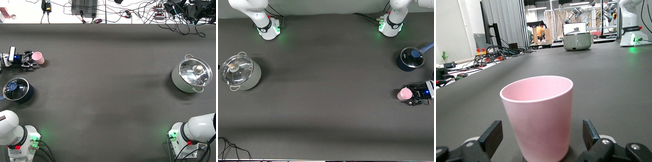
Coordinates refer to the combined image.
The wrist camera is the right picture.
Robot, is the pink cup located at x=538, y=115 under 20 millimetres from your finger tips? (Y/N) N
